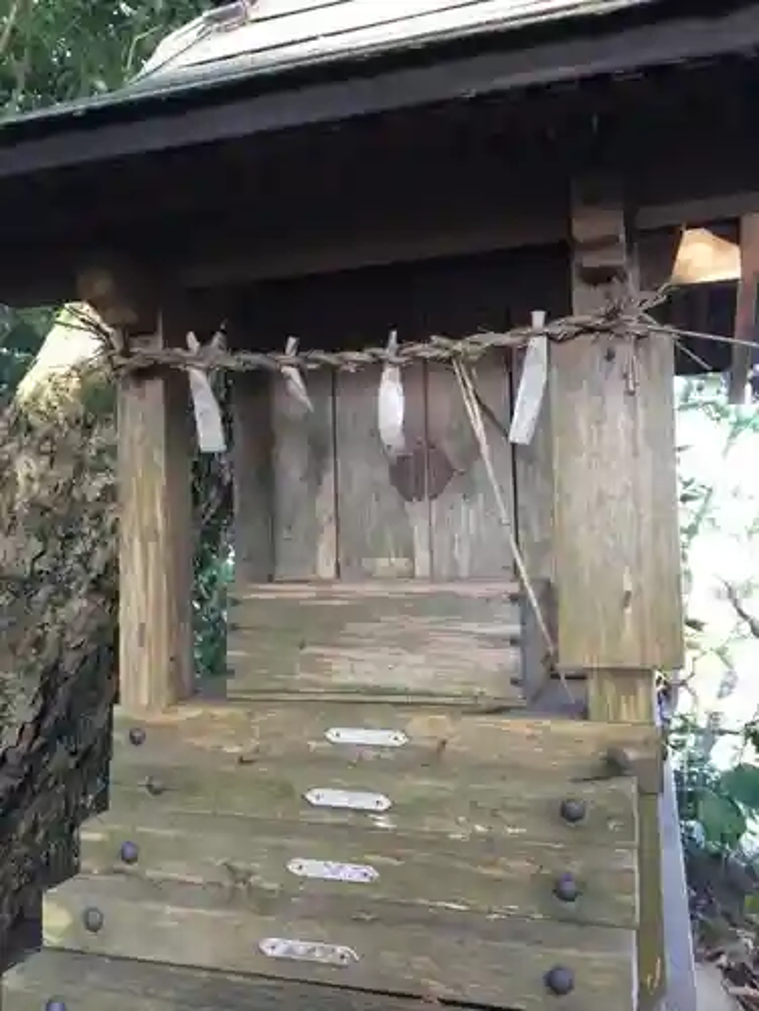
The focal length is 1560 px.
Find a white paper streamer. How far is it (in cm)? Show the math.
Position in the image: (531, 387)
Opposite edges: (521, 443), (543, 312)
Apparent size = √((543 - 521)² + (443 - 312)²) = 133 px
True size ≈ 14.5 cm
Distance = focal length × true size / apparent size = 1560 × 14.5 / 133 = 170.1 cm
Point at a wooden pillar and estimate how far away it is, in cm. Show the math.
Position in the image: (152, 518)
Opposite edges: (144, 304), (156, 708)
Apparent size = √((156 - 144)² + (708 - 304)²) = 404 px
True size ≈ 49.3 cm
Distance = focal length × true size / apparent size = 1560 × 49.3 / 404 = 190.4 cm
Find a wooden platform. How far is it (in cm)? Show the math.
Position in the image: (379, 639)
Opposite edges: (229, 637), (521, 641)
Apparent size = √((521 - 229)² + (641 - 637)²) = 292 px
True size ≈ 33.9 cm
Distance = focal length × true size / apparent size = 1560 × 33.9 / 292 = 181.1 cm
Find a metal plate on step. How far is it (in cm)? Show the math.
Position in the image: (308, 951)
Opposite edges: (260, 945), (357, 957)
Apparent size = √((357 - 260)² + (957 - 945)²) = 98 px
True size ≈ 10.6 cm
Distance = focal length × true size / apparent size = 1560 × 10.6 / 98 = 168.7 cm
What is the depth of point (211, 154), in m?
1.613
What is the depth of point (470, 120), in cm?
152.5
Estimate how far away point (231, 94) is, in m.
1.569
